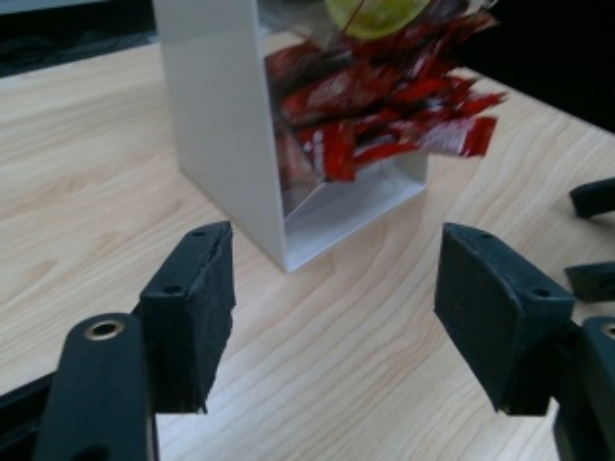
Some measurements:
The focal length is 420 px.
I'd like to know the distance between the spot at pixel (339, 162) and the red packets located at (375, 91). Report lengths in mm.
34 mm
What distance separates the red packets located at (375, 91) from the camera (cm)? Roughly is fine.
18 cm
